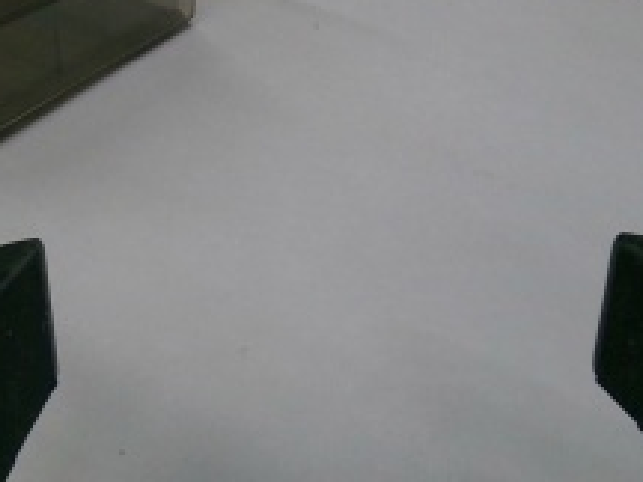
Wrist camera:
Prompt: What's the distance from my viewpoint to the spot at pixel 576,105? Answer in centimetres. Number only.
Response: 25.4

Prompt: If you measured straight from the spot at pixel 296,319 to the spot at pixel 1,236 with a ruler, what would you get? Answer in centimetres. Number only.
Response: 7.7

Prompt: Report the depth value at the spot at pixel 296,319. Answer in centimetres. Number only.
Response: 15.6

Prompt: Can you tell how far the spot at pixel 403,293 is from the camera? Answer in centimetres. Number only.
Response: 16.8

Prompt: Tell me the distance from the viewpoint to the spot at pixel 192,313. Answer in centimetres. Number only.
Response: 15.1

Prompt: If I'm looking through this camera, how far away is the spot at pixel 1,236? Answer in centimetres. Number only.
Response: 15.7

